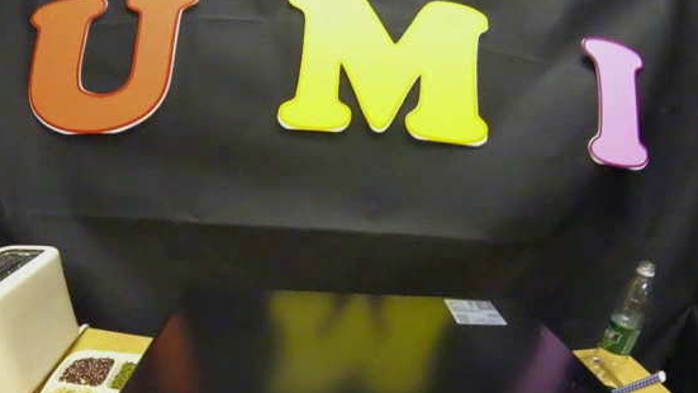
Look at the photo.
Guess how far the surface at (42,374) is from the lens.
~32.2 cm
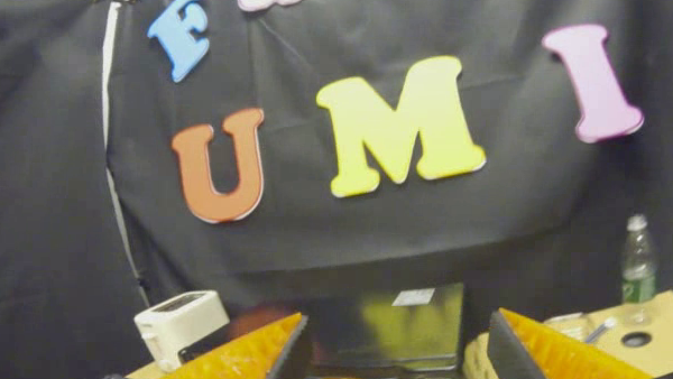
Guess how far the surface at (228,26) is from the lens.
~87.1 cm
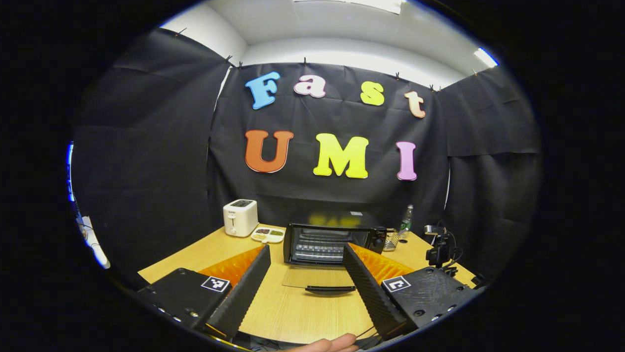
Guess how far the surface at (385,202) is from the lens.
~87.9 cm
